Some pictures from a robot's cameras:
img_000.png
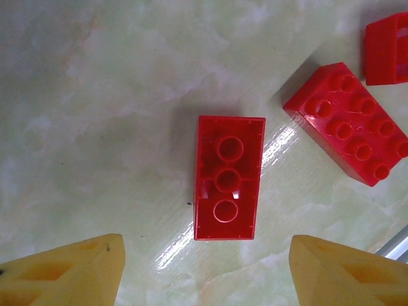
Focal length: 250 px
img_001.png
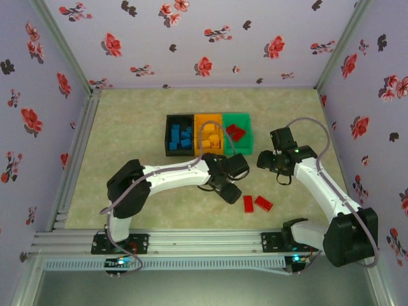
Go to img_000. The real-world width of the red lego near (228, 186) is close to 3.3 centimeters.
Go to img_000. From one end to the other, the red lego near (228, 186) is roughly 6.3 centimeters.
